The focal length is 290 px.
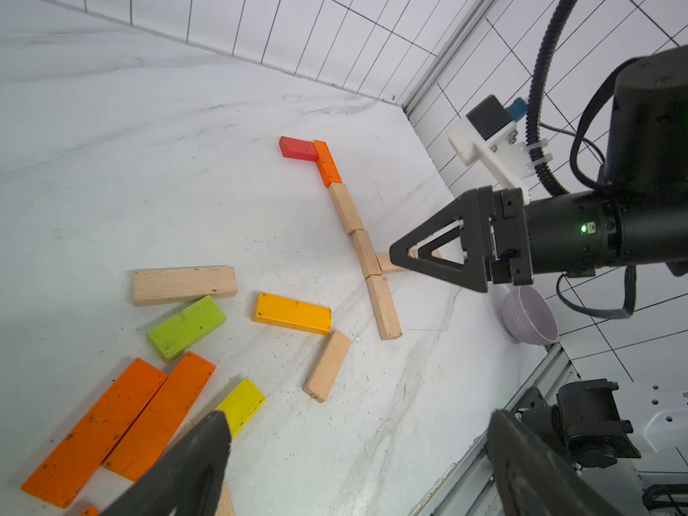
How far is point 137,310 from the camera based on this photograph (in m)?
0.27

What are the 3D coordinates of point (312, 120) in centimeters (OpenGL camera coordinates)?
(-5.8, 24.7, -56.1)

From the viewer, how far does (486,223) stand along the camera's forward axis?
7.58 inches

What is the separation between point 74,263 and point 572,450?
1.935ft

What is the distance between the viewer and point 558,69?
593 millimetres

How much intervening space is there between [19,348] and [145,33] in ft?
1.40

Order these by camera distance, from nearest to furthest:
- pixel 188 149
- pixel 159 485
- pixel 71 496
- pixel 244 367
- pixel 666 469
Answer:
pixel 159 485, pixel 71 496, pixel 244 367, pixel 188 149, pixel 666 469

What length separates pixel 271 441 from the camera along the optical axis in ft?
0.90

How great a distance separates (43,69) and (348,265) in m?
0.41

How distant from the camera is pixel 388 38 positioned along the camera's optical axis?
25.52 inches

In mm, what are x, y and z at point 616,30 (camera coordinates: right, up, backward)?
(499, 391, -519)

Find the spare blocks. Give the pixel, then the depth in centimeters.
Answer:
[293, 313], 33.3 centimeters

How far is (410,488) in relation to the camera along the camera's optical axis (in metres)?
0.32

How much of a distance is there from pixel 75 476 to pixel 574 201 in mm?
387

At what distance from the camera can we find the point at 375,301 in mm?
417

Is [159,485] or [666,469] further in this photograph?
[666,469]

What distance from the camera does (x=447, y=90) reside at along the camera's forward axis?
76.8 cm

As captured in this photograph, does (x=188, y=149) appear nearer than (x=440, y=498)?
No

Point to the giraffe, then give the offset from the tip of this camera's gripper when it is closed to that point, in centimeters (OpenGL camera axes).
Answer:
(346,207), offset (0.4, 12.7, -37.4)
